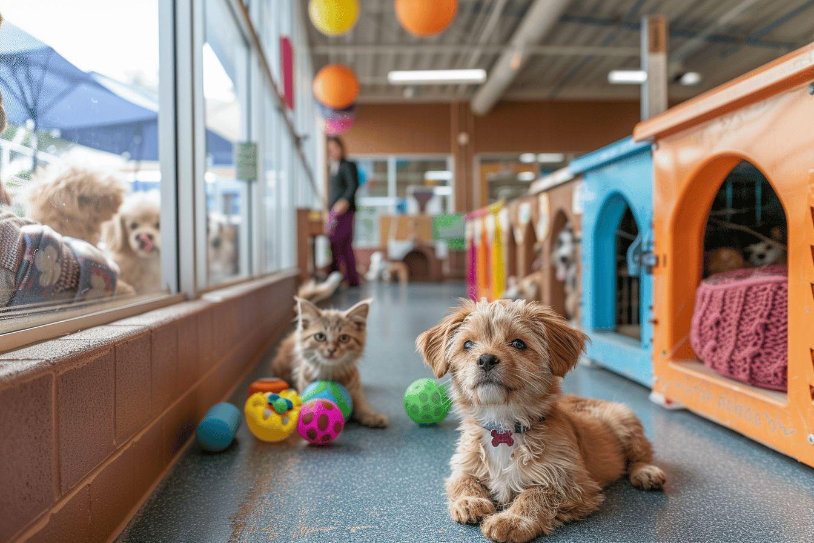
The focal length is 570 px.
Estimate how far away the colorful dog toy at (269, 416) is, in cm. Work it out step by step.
Edge pixels: (243, 410), (300, 410)
Physical span ≈ 18.7 cm
Apparent span = 300 − 243 = 57 px
Depth = focal length × physical span / apparent span = 570 × 18.7 / 57 = 187.0 cm
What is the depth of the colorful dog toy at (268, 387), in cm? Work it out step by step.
Edge pixels: (247, 390), (289, 385)
Physical span ≈ 15.8 cm
Apparent span = √((289 − 247)² + (390 − 385)²) = 42 px
Depth = focal length × physical span / apparent span = 570 × 15.8 / 42 = 214.4 cm
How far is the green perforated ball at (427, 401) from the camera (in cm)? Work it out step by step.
Edge pixels: (403, 401), (451, 401)
Physical span ≈ 17.8 cm
Apparent span = 451 − 403 = 48 px
Depth = focal length × physical span / apparent span = 570 × 17.8 / 48 = 211.4 cm
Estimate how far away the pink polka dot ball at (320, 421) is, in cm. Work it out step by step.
Edge pixels: (297, 421), (344, 421)
Physical span ≈ 15.6 cm
Apparent span = 344 − 297 = 47 px
Depth = focal length × physical span / apparent span = 570 × 15.6 / 47 = 189.2 cm
